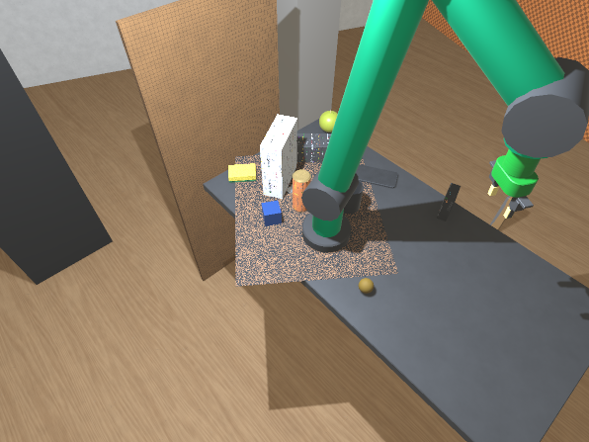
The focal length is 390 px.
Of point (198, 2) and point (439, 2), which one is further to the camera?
point (198, 2)

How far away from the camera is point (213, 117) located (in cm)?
151.2

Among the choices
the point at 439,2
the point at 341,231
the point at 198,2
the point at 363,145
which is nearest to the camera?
the point at 439,2

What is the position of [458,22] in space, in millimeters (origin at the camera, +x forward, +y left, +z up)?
(575, -237, 287)

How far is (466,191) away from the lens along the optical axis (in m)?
2.584

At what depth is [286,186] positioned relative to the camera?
125.7 centimetres

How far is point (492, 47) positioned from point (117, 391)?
191.2cm

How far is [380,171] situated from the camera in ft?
4.333

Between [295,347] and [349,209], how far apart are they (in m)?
0.977

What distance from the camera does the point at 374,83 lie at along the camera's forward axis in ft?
2.330

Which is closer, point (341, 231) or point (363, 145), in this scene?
point (363, 145)

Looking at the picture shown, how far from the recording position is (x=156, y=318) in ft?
6.550

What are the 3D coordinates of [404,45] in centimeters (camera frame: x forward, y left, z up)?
(65.9, -18.3, 29.1)

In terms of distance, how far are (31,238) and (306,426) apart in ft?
5.200

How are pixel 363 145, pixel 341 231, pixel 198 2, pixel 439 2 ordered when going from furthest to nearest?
pixel 198 2 > pixel 341 231 > pixel 363 145 > pixel 439 2

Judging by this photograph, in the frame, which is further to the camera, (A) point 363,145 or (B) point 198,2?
(B) point 198,2

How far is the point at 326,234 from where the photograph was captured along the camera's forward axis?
1101 millimetres

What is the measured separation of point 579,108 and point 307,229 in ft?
2.299

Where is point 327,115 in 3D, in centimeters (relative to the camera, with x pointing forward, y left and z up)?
(141.5, -11.9, 37.8)

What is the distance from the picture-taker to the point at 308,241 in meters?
1.113

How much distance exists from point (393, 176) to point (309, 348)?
3.289ft

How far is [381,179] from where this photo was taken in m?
1.297

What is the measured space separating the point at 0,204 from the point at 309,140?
1.424 metres
